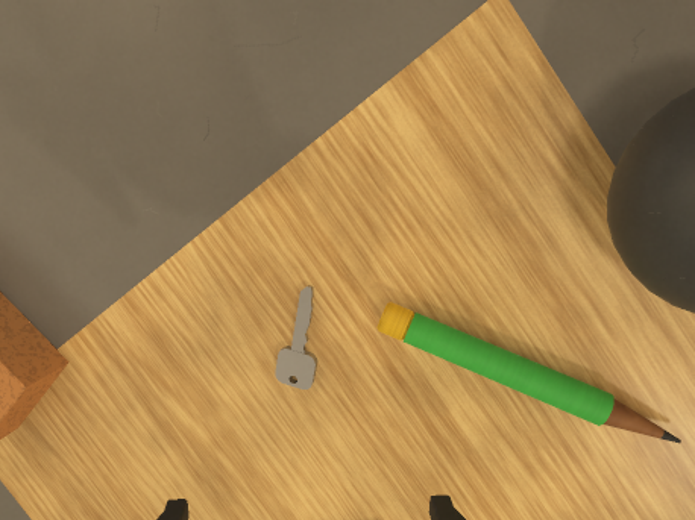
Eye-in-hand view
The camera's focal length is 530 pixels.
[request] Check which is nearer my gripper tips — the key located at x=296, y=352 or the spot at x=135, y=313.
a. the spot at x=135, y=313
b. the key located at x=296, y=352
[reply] b
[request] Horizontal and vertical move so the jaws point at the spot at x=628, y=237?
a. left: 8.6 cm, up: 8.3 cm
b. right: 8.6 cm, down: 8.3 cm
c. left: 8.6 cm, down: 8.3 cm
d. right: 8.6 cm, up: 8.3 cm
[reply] d
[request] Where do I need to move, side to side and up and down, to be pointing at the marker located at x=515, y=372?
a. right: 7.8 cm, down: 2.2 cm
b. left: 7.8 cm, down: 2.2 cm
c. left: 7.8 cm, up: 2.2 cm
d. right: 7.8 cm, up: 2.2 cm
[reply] d
